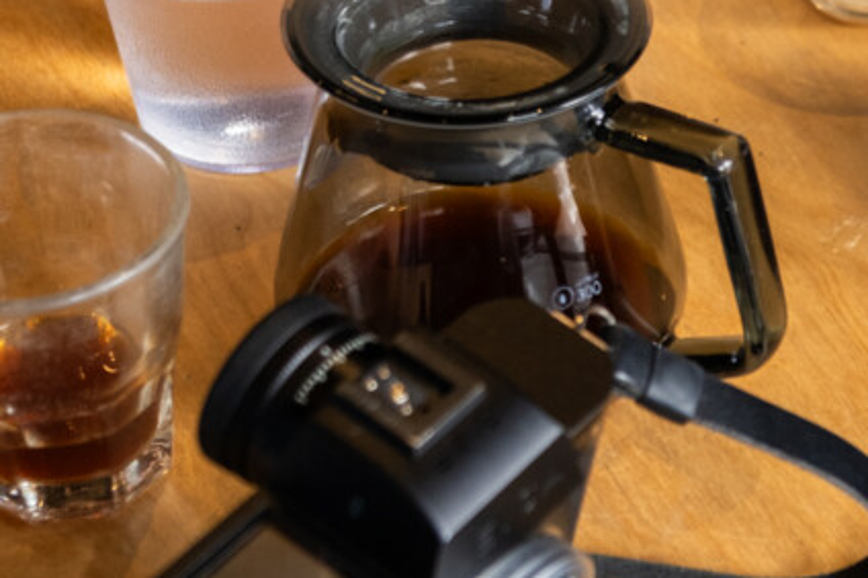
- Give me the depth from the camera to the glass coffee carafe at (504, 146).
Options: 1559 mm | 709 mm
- 709 mm
